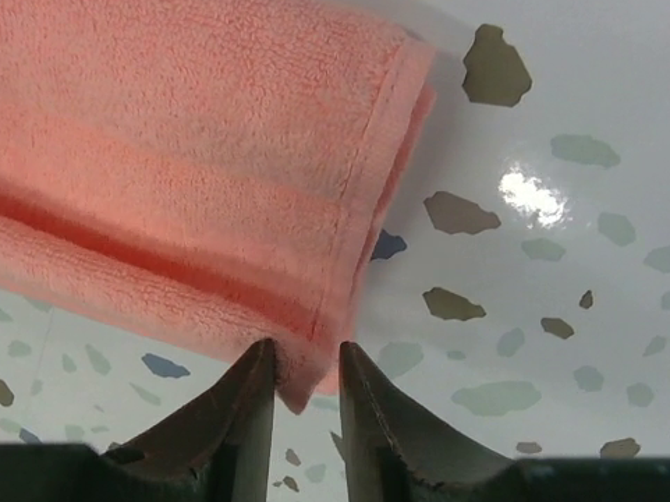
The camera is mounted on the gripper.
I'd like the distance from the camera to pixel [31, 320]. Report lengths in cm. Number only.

21.4

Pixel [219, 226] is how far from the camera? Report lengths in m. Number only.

0.148

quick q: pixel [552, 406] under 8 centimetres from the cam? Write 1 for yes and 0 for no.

0

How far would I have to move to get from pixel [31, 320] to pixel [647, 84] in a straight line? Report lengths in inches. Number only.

8.7

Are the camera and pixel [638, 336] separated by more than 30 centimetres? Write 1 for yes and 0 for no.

0

